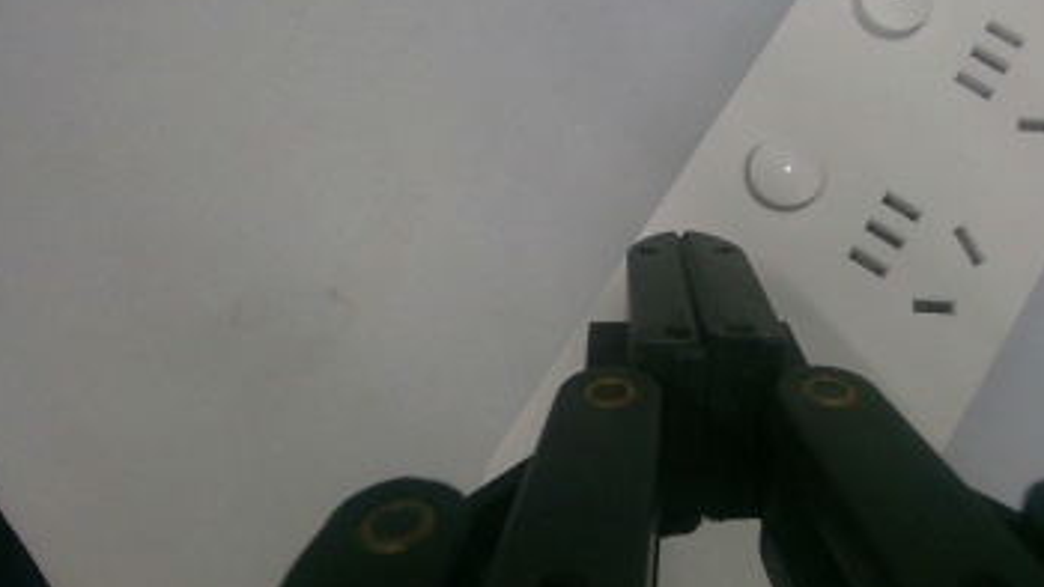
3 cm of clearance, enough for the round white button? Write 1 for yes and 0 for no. 1
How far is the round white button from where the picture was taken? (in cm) 12.3 cm.
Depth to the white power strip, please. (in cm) 12.4 cm.
